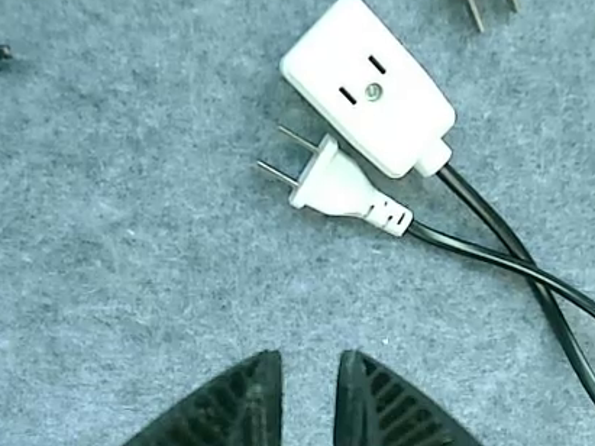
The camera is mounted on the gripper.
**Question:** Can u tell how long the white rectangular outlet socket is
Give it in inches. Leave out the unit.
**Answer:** 2.2

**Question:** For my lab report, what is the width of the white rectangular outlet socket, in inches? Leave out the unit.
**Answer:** 1.2

